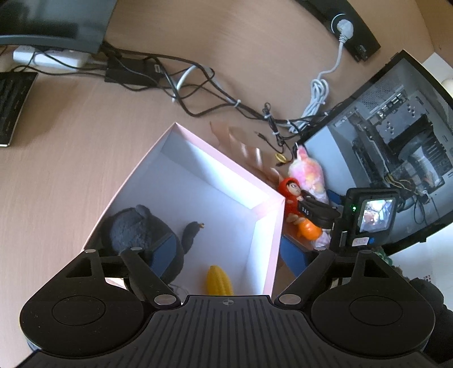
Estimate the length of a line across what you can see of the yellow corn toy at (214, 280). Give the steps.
Real span ≈ 2.9 cm
Endpoints: (205, 280), (230, 280)
Span in pixels = 230 - 205 = 25 px
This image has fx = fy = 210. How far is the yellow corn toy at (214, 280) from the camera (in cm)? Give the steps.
Depth = focal length * real span / span in pixels = 210 * 2.9 / 25 = 24.4 cm
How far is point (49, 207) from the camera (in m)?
0.179
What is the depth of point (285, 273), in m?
0.326
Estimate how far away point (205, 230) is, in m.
0.285
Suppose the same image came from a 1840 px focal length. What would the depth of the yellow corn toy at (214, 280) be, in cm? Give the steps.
Depth = focal length * real span / span in pixels = 1840 * 2.9 / 25 = 213.4 cm
